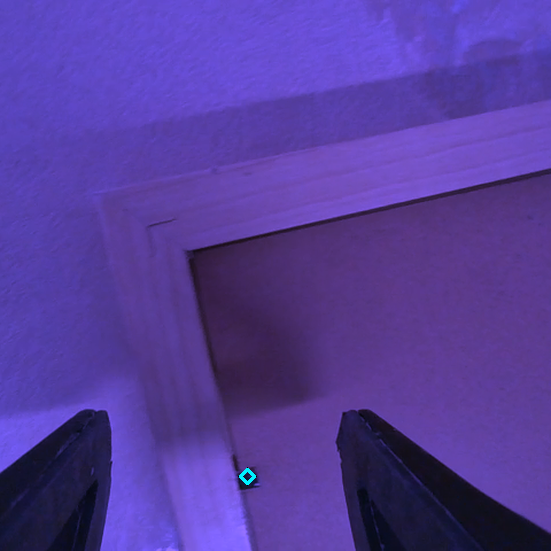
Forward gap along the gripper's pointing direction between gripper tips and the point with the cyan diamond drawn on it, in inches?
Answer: 0.3 inches.
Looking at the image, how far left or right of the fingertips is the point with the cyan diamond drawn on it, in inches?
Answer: Right 0.2 inches.
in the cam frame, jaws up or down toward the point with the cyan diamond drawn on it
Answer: Down.
